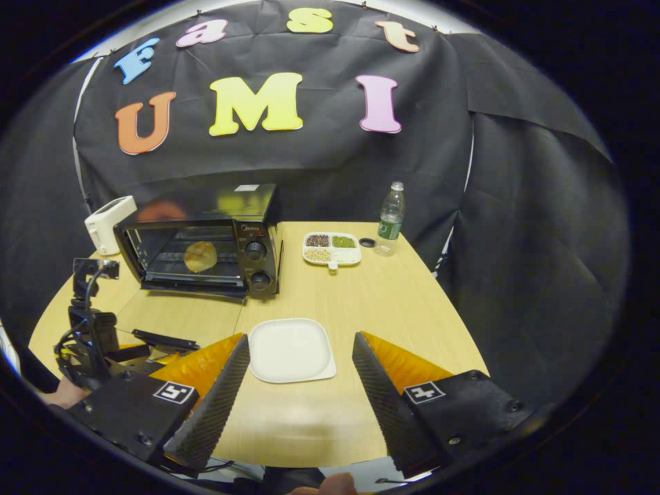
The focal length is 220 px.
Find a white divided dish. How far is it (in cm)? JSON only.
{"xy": [342, 255], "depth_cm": 55.8}
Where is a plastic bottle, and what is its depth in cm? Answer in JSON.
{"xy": [394, 201], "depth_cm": 48.6}
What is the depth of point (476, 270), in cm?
70.5
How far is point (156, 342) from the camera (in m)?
0.287
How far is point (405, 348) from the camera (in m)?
0.331
